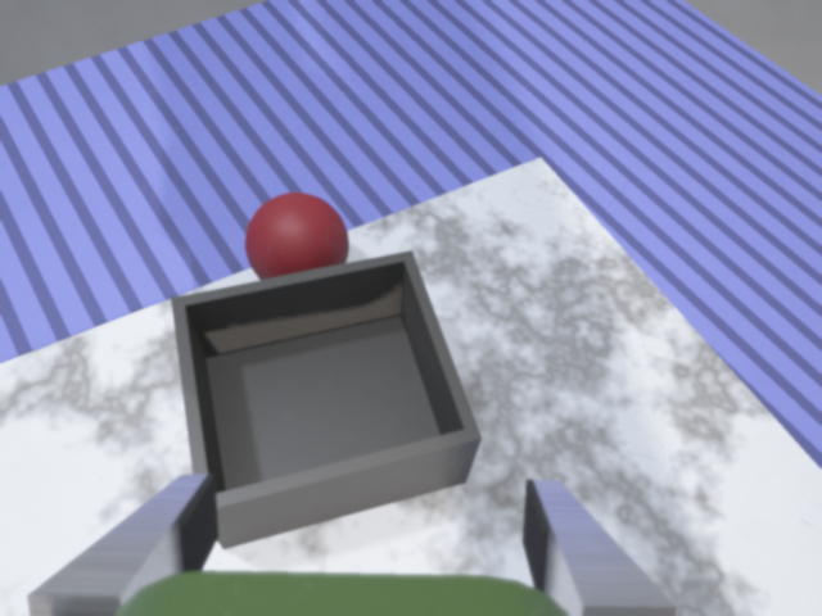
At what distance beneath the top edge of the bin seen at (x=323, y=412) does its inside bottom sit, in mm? approx. 38 mm
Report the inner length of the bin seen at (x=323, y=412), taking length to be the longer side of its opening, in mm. approx. 80 mm
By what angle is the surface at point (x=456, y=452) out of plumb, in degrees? approx. 0°
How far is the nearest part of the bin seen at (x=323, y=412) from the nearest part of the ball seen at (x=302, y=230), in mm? approx. 9 mm
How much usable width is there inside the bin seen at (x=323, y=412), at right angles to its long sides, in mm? approx. 70 mm
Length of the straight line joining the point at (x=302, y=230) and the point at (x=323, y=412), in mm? approx. 70 mm
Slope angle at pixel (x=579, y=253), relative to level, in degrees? approx. 0°
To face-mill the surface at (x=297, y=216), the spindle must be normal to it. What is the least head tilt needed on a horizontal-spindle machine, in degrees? approx. 81°
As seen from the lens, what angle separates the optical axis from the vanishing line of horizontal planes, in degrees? approx. 56°
